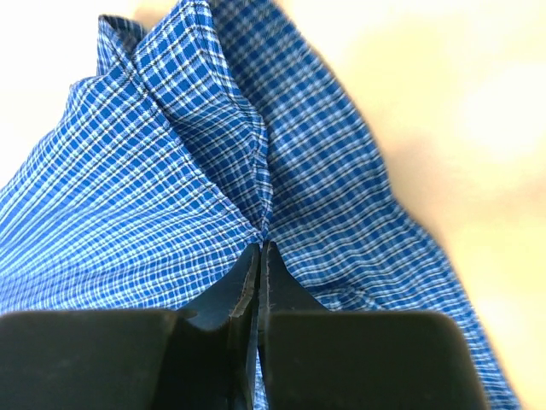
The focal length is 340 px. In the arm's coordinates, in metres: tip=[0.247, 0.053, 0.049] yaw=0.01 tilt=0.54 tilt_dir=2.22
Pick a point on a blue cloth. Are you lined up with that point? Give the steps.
Blue cloth: pixel (211, 140)
Where the gripper would land: (280, 226)
Gap right in the image ≈ -0.035 m
Gap up in the image ≈ 0.040 m
Image right, in the arm's axes = (cos(yaw), sin(yaw)) = (cos(0.01), sin(0.01)) = (1.000, 0.010)
Image up, in the arm's axes = (-sin(yaw), cos(yaw)) = (-0.010, 1.000)
Move = gap right × image right + gap up × image up = -0.035 × (1.000, 0.010) + 0.040 × (-0.010, 1.000) = (-0.035, 0.040) m
Goal = tip + move = (0.247, 0.053) + (-0.035, 0.040) = (0.212, 0.093) m
Distance to move = √((-0.035)² + 0.040²) = 0.053 m
Lined up (within 0.02 m)? 0.053 ≥ 0.02, so no
